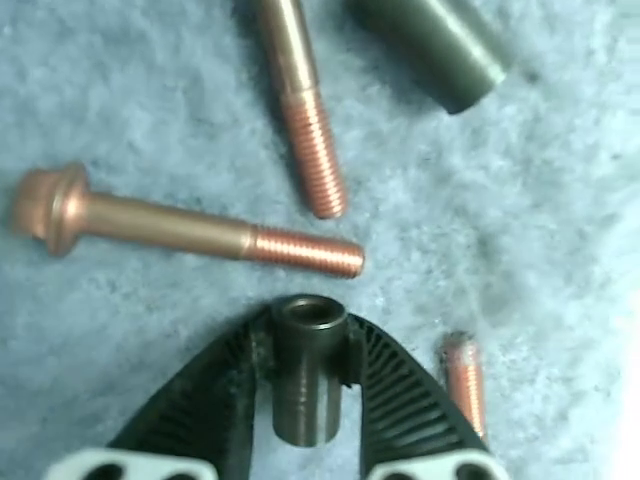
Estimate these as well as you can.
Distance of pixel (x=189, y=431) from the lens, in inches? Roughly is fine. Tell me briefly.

The depth of pixel (x=189, y=431) is 3 in.

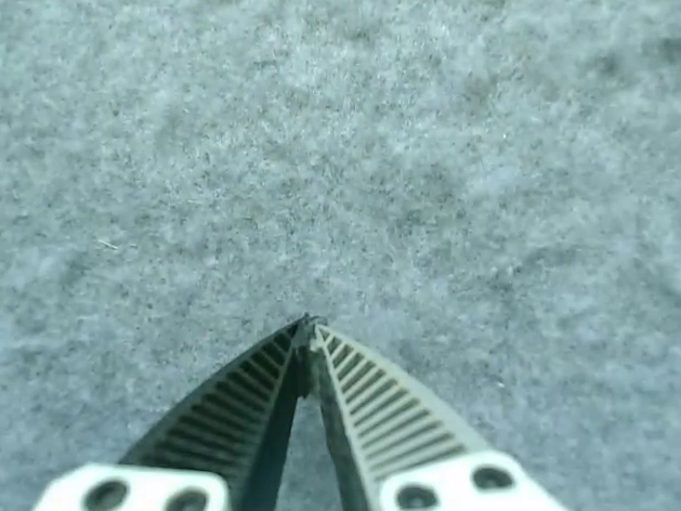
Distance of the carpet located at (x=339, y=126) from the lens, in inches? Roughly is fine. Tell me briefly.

The depth of the carpet located at (x=339, y=126) is 6 in.

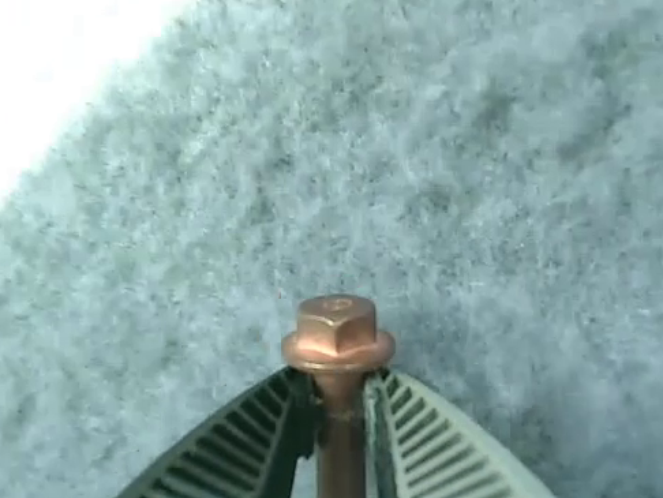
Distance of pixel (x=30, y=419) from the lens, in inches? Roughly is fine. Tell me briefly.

The depth of pixel (x=30, y=419) is 6 in.

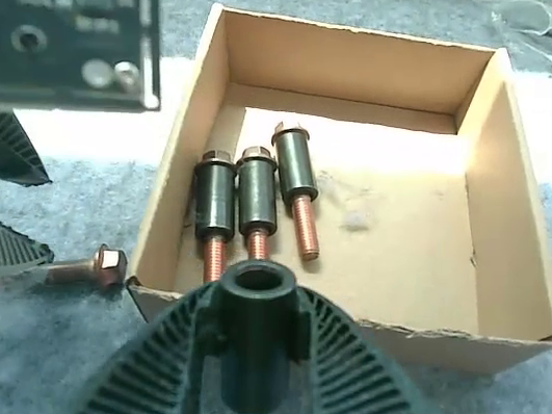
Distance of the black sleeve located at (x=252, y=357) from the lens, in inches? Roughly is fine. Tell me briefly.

The depth of the black sleeve located at (x=252, y=357) is 5 in.

